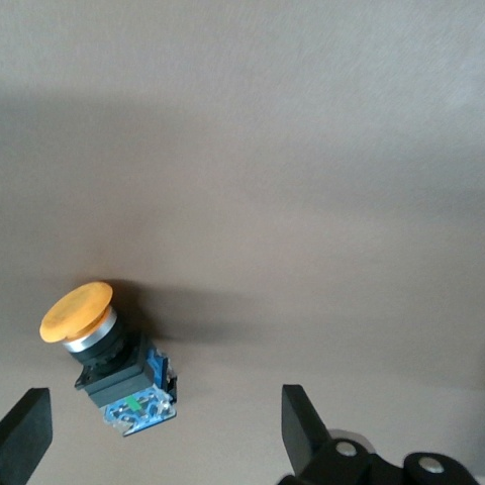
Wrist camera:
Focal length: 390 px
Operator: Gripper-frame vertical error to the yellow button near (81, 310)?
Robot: For the arm to point straight at the yellow button near (81, 310), its up/down shift in the gripper's own frame is 3.1 cm up.
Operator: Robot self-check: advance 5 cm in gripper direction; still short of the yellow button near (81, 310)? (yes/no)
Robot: no
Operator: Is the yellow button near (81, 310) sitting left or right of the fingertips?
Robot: Relative to the gripper, the yellow button near (81, 310) is on the left.
